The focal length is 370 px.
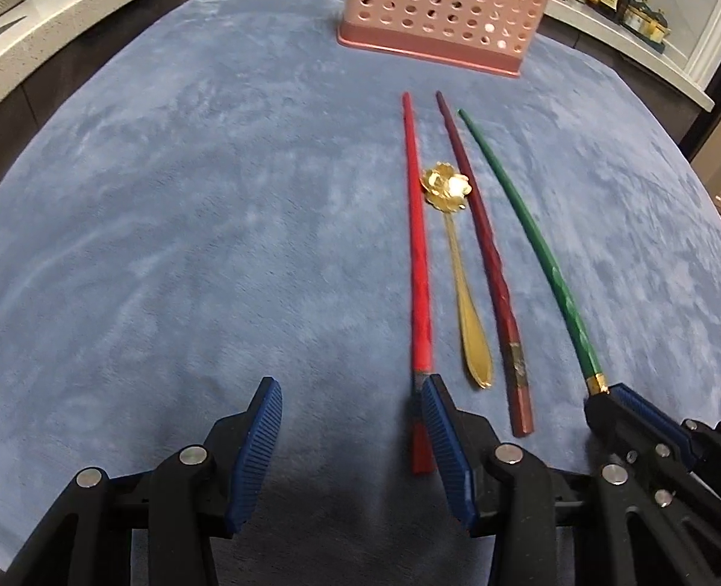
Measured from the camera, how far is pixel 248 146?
0.631 feet

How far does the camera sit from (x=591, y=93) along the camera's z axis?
339mm

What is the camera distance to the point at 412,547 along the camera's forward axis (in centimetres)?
10.9

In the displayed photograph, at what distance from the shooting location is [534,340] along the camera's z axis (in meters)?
0.16

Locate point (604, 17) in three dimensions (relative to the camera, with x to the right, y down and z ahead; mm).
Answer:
(723, -795, 672)

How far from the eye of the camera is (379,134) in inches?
8.36

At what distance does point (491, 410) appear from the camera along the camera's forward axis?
5.45 inches

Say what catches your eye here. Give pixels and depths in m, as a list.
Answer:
- green chopstick [533,236]: 0.189 m
- dark red chopstick [494,268]: 0.170 m
- gold spoon [461,282]: 0.167 m
- blue cloth [168,227]: 0.158 m

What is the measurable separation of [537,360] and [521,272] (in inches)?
1.85

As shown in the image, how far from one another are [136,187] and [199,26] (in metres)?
0.25

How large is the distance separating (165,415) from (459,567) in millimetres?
123

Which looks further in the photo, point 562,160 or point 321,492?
point 562,160

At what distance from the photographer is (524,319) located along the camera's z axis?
16.2 centimetres

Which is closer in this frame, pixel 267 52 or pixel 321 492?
pixel 321 492

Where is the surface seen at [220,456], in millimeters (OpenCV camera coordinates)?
(-33, 39, 78)

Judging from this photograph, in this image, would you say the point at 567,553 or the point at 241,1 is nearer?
the point at 567,553

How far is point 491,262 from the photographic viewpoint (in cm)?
17.2

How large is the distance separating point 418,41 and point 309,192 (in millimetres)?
211
